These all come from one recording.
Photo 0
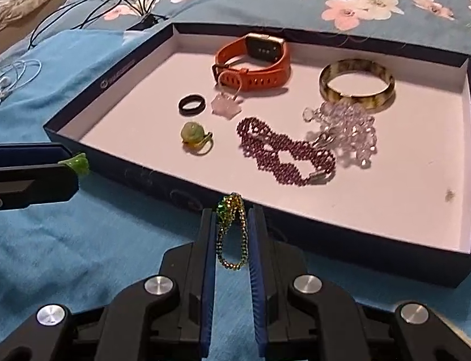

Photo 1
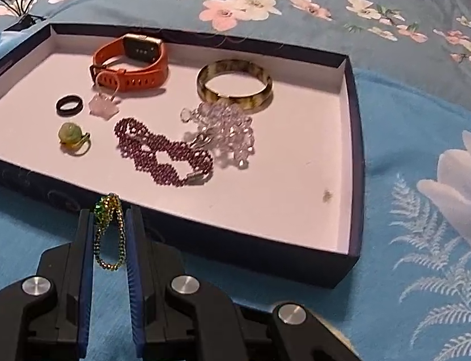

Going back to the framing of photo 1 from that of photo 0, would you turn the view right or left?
right
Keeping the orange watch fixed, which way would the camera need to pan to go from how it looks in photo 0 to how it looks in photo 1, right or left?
right
